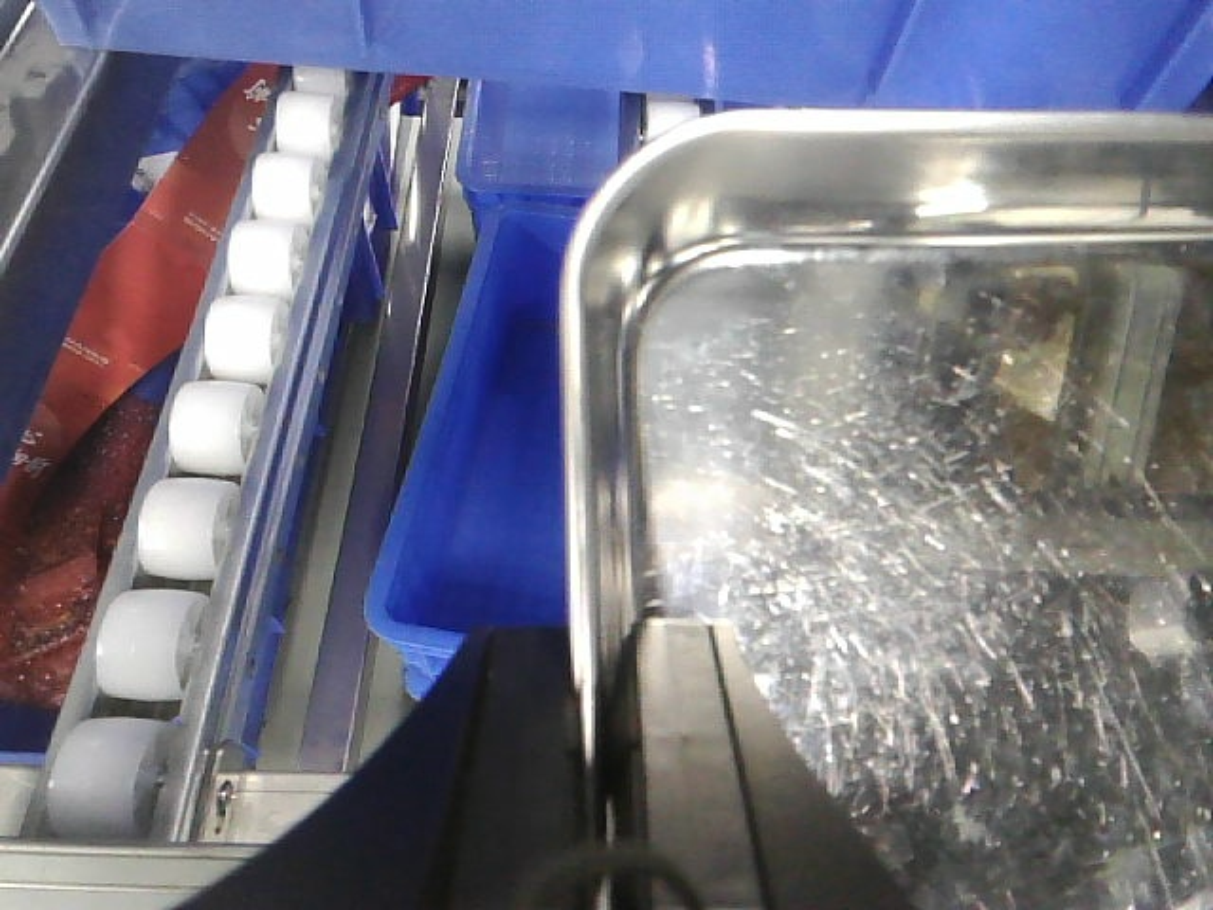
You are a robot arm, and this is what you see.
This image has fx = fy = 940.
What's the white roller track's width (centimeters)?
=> Approx. 2.7 centimeters
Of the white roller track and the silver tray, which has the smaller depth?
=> The silver tray
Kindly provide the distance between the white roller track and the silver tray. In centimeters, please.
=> Approx. 22.0 centimeters
